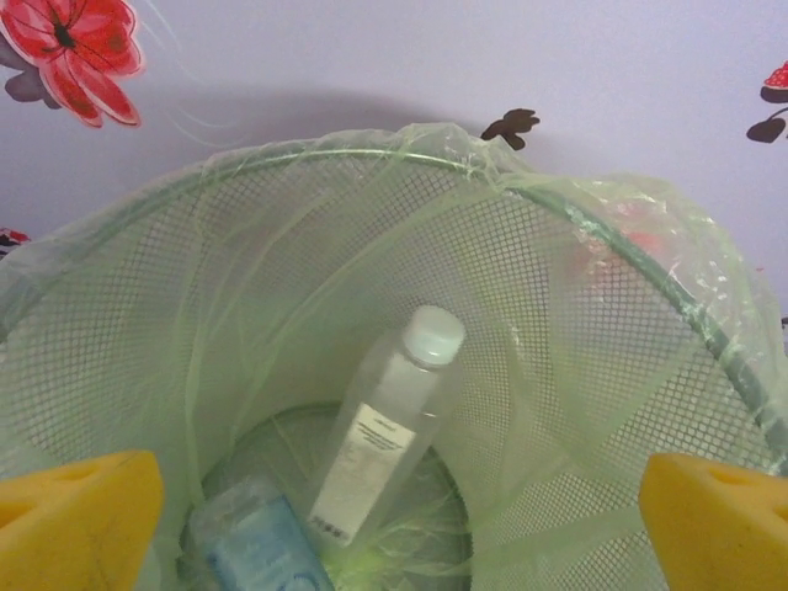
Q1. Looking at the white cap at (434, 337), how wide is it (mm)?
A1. 31 mm

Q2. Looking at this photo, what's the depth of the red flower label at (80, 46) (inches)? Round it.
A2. 10 in

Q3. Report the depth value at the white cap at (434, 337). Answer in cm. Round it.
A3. 27 cm

